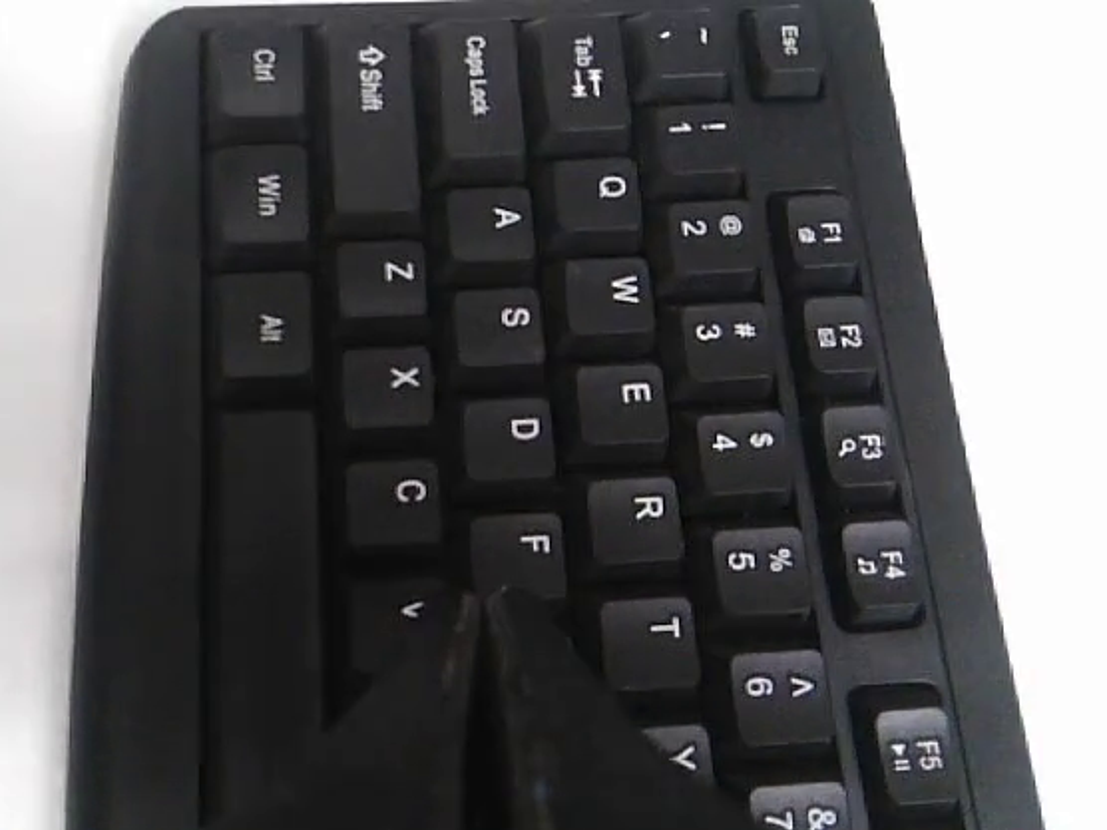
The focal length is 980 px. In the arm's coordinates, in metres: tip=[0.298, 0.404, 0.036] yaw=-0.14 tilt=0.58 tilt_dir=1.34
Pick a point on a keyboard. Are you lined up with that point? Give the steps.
Keyboard: pixel (510, 321)
Where the gripper would land: (465, 705)
Gap right in the image ~ 0.006 m
Gap up in the image ~ 0.062 m
Image right, in the arm's axes = (cos(yaw), sin(yaw)) = (cos(-0.14), sin(-0.14)) = (0.990, -0.140)
Image up, in the arm's axes = (-sin(yaw), cos(yaw)) = (0.140, 0.990)
Move = gap right * image right + gap up * image up = 0.006 * (0.990, -0.140) + 0.062 * (0.140, 0.990) = (0.015, 0.061) m
New position = tip + move = (0.298, 0.404) + (0.015, 0.061) = (0.313, 0.465) m
Distance to move = sqrt(0.015**2 + 0.061**2) = 0.063 m
Lined up (within 0.02 m)? 0.063 >= 0.02, so no
